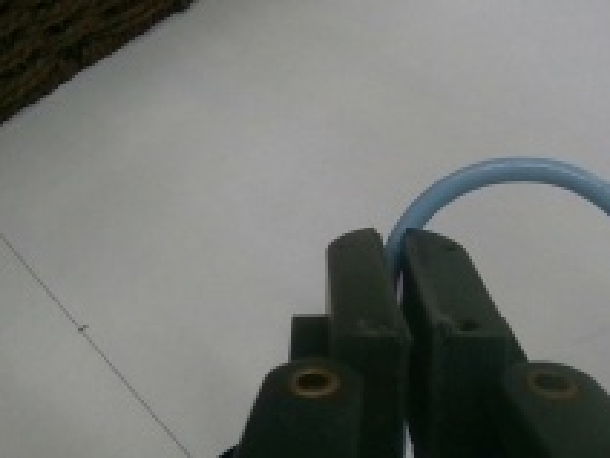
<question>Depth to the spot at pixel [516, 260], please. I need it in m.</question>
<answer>Approximately 0.200 metres.</answer>
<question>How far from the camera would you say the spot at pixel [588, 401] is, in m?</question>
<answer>The depth is 0.066 metres.</answer>
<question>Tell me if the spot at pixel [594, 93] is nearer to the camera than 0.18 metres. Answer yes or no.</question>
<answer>No.</answer>
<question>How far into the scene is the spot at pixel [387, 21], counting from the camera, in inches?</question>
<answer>10.3 inches from the camera.</answer>
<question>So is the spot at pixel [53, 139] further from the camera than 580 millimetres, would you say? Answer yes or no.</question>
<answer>No.</answer>
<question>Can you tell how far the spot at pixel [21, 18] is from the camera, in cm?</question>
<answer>Looks like 22.9 centimetres.</answer>
